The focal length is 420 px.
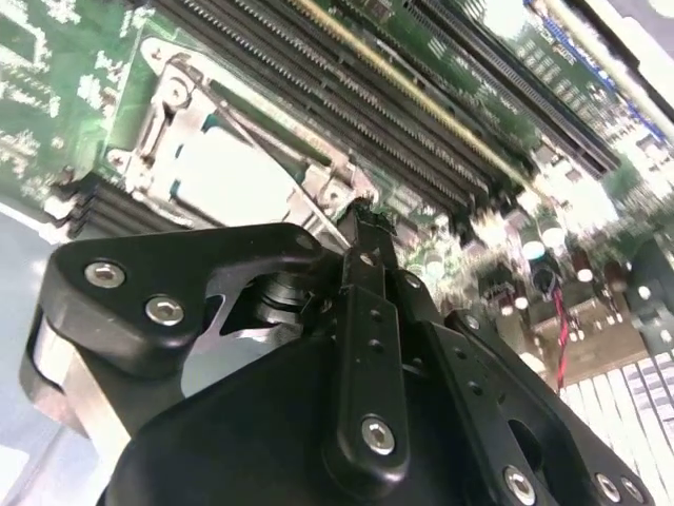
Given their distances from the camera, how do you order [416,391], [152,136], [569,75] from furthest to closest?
[152,136], [569,75], [416,391]

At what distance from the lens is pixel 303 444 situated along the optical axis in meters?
0.06

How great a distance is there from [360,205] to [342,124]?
0.102 feet

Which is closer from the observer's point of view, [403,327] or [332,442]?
[332,442]

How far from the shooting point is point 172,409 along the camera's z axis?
61 mm

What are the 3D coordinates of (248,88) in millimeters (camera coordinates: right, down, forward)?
(-31, -58, 147)

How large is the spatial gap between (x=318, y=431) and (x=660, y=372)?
0.504 ft

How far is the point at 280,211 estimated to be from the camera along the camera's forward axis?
177 mm

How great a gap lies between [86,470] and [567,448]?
0.18m

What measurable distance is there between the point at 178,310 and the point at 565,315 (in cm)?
17.0

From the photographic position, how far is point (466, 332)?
0.11 m

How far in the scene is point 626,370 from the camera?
6.50 inches

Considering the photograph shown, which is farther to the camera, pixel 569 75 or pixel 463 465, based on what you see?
pixel 569 75

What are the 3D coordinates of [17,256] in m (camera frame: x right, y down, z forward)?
(-0.152, 0.003, 0.197)

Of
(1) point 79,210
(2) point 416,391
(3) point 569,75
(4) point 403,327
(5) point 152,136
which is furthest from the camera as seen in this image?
(1) point 79,210

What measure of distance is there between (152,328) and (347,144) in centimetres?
11.0

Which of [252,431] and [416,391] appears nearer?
[252,431]

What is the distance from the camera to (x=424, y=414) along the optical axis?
7.9cm

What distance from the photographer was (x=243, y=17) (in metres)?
0.13

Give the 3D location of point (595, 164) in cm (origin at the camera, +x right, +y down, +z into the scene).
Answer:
(8.7, -2.9, 13.8)

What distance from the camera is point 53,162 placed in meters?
0.19

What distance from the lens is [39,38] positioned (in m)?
0.15

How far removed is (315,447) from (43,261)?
199 mm
